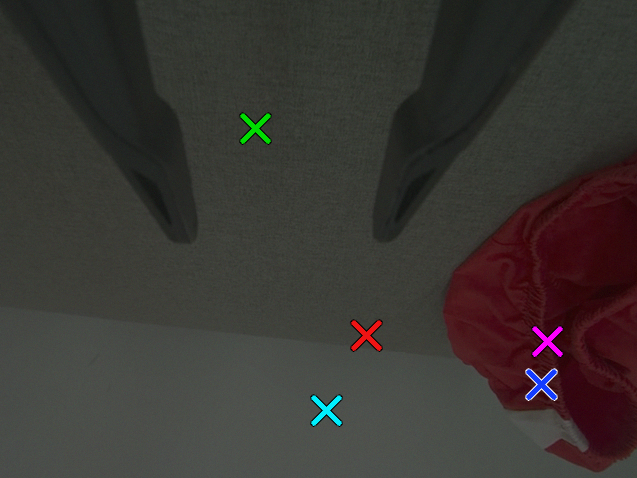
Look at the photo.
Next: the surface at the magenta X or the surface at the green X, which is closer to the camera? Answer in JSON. {"estimate": "surface at the green X"}
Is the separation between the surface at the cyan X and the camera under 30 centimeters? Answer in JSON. {"estimate": false}
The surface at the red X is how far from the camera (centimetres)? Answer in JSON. {"estimate_cm": 42.7}
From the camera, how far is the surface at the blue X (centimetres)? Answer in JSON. {"estimate_cm": 28.2}
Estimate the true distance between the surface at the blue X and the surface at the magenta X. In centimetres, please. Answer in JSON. {"estimate_cm": 3.7}
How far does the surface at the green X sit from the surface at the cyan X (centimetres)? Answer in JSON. {"estimate_cm": 44.9}
